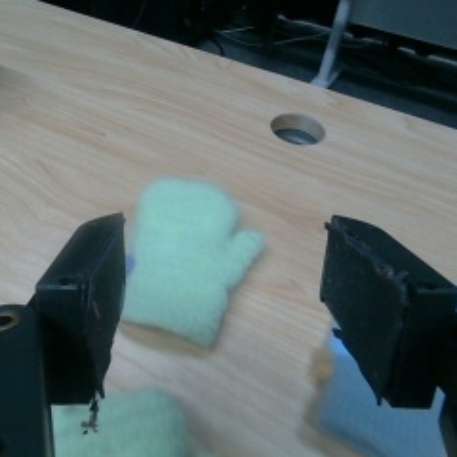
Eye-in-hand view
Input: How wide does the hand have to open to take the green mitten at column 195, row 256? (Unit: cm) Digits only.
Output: 7.1
